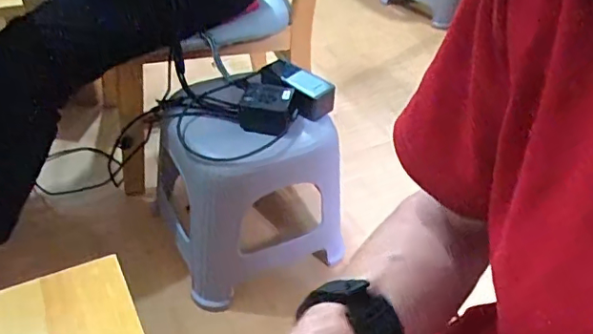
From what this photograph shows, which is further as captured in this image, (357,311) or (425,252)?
(425,252)

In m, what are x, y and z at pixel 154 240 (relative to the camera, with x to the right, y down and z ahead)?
(-0.327, 0.168, 1.238)

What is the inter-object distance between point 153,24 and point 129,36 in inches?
3.10

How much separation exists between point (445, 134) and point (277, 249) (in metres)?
0.67

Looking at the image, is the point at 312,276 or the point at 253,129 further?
the point at 312,276

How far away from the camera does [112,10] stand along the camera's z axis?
41.52 inches

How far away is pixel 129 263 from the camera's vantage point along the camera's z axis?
1236mm

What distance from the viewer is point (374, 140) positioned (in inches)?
55.97

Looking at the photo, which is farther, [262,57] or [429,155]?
[262,57]

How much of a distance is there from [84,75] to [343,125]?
0.64 m

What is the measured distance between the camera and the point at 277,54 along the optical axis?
1.09 meters

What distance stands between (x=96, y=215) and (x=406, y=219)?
940mm

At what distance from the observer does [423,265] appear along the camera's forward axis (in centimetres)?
33.4

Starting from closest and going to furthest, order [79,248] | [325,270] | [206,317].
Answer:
1. [206,317]
2. [325,270]
3. [79,248]

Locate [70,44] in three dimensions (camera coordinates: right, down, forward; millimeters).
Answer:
(-479, -259, 1133)

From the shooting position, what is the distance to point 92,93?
123.2 centimetres

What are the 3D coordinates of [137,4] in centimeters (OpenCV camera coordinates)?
(-31.0, -31.7, 104.6)

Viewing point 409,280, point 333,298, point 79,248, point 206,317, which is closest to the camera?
point 333,298

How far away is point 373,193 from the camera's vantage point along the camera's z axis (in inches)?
51.75

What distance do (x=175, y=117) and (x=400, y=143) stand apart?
598 mm

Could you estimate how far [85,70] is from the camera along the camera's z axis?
121.6 centimetres

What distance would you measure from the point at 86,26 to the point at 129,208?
390mm

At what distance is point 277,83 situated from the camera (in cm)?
89.2
